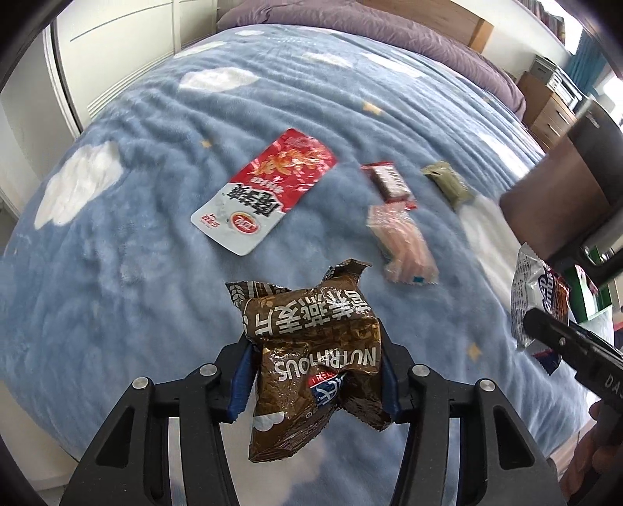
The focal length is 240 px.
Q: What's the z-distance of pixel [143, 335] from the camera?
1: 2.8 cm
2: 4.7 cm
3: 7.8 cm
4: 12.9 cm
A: 4
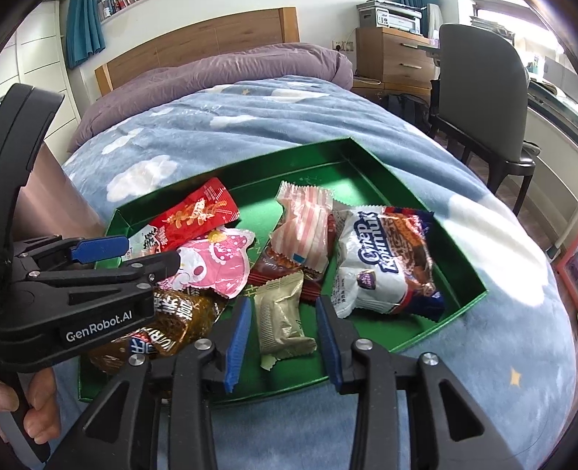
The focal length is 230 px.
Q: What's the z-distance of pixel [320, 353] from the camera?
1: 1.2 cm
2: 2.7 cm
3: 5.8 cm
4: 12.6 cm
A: 4
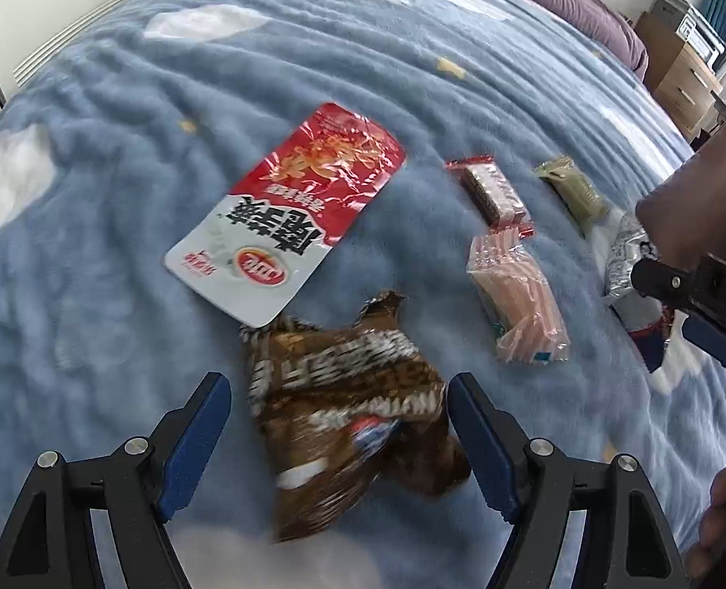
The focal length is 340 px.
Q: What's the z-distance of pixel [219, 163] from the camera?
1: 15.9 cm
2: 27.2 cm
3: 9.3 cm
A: 1
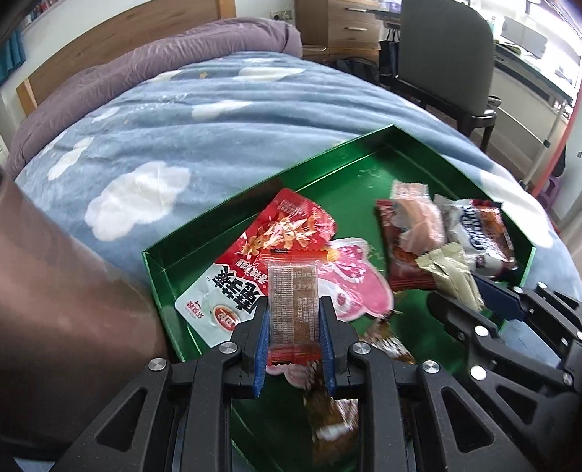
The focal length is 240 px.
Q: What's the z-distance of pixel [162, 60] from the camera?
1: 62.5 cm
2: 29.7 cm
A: 1
